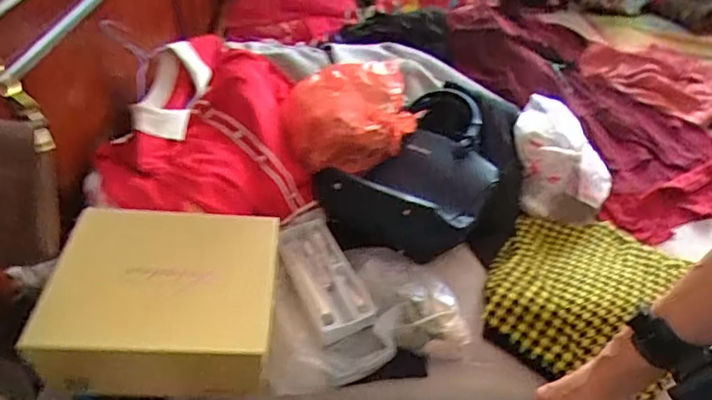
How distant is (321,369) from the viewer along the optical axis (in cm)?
78.5

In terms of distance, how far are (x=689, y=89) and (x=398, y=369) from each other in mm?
1117

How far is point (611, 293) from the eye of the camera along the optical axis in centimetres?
84.9

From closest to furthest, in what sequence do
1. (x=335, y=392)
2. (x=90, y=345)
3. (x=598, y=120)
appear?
(x=90, y=345), (x=335, y=392), (x=598, y=120)

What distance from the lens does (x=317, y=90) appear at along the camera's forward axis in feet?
3.414

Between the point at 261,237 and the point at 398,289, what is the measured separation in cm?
23.5

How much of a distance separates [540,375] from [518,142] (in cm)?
44.8

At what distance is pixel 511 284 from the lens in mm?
870

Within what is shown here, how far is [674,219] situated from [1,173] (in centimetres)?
111.9

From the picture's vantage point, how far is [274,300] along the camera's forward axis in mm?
824

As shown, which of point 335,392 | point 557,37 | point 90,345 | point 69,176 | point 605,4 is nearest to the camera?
point 90,345

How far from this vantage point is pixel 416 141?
104.7cm

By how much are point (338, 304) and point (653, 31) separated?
1.413 m

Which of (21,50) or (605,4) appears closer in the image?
(21,50)

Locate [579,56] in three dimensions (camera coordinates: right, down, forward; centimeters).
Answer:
(63.0, -40.5, 151.3)

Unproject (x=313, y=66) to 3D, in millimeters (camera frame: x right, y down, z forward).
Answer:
(-94, -297, 1195)

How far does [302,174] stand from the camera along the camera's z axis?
977 mm

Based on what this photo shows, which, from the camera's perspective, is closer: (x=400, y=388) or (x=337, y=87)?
(x=400, y=388)

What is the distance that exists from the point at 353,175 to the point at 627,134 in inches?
26.01

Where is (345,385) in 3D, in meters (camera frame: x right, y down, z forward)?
(-0.016, 0.277, 0.801)

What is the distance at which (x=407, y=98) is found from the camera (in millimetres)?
1112

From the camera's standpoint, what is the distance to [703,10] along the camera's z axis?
1.713 metres

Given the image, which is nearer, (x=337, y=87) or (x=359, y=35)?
(x=337, y=87)
